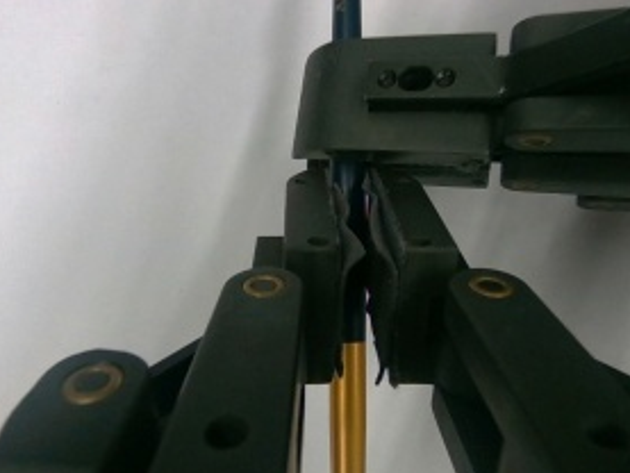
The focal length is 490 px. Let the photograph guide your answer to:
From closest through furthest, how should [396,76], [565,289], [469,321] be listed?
[469,321] → [396,76] → [565,289]

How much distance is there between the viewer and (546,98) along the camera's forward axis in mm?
86

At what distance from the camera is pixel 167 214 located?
0.516ft

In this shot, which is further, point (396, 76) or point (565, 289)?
point (565, 289)

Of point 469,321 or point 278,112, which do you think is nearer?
point 469,321

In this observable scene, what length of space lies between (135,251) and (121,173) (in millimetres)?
25

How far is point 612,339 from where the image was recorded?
0.154 m

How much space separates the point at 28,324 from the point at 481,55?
15.4 cm

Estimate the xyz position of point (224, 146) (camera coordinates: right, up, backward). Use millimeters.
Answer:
(-29, 29, -157)

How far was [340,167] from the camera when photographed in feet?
0.316

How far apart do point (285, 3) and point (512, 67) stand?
93 mm

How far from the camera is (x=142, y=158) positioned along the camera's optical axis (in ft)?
0.516

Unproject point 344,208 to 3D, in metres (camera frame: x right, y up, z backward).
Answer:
(0.006, 0.005, -0.094)

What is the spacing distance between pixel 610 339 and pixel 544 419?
12.3 centimetres

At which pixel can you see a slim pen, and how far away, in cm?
[349,415], 9.8 cm

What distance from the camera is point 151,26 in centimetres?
15.7

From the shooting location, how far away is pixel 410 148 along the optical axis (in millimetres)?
92

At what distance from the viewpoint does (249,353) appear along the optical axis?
0.199 ft
